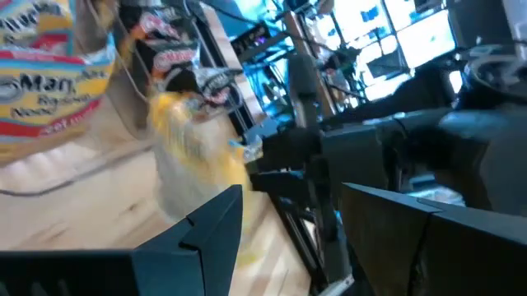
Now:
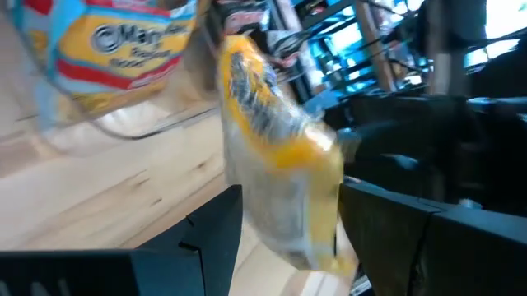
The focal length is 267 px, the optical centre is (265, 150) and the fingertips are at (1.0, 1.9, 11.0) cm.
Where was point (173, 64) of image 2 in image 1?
[92, 108]
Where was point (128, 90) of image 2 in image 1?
[39, 137]
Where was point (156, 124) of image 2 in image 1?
[78, 168]
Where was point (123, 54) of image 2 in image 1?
[27, 103]
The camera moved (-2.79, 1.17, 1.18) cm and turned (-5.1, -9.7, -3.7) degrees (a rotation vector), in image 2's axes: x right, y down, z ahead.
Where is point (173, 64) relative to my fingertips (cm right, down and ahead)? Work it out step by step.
Match in image 1: (92, 108)
Lens distortion: small
With the camera's turn undone = (92, 108) rotated by (5.1, 9.7, 3.7) degrees = (151, 79)
Parallax in x = 151 − 173 = -22 px
Pixels from centre = 151 − 265 = -114 px
Depth = (focal length × move right − pixels from centre × move ahead) ÷ parallax = (267 × (-2.79) − (-114) × 1.18) ÷ (-22) = (-744.93 − (-134.52)) ÷ (-22) = -610.41 ÷ (-22) = 27.7 cm
Right of the camera ≈ -9.7 cm
Down from the camera ≈ -9.0 cm
Offset = (right, down, depth) − fingertips = (-9.7, -9.0, 27.7) − (1.0, 1.9, 11.0) = (-10.7, -10.9, 16.7) cm
Between the fingers? no
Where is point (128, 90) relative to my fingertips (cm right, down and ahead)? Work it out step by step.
Match in image 1: (39, 137)
Lens distortion: small, but the point shifts too little to triangulate reliably
Estimated depth ≈ 24.6 cm
Right of the camera = (x − centre x) × depth ÷ focal length = (128 − 265) × 24.6 ÷ 267 = -12.6 cm
Down from the camera = (y − centre y) × depth ÷ focal length = (90 − 150) × 24.6 ÷ 267 = -5.5 cm
Offset = (right, down, depth) − fingertips = (-12.6, -5.5, 24.6) − (1.0, 1.9, 11.0) = (-13.6, -7.4, 13.6) cm
Between the fingers? no
